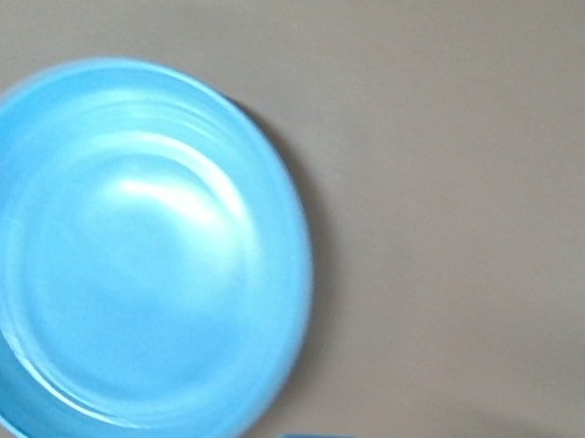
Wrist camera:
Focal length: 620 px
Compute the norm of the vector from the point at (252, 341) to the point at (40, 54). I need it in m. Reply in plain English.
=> The distance of the point at (252, 341) from the point at (40, 54) is about 0.192m.
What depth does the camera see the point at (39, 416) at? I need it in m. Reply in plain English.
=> The camera is separated from the point at (39, 416) by 0.321m.
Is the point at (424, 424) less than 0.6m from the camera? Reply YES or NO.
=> YES.
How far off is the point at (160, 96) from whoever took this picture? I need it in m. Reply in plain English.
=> From the lens, the point at (160, 96) is about 0.313m away.
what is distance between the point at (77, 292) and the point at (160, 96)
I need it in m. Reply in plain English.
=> The distance from the point at (77, 292) to the point at (160, 96) is 0.110m.
